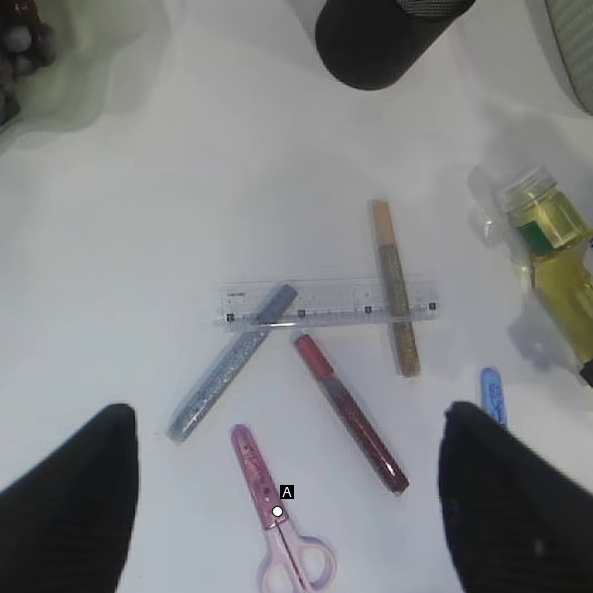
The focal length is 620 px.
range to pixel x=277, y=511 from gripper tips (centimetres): 31.9
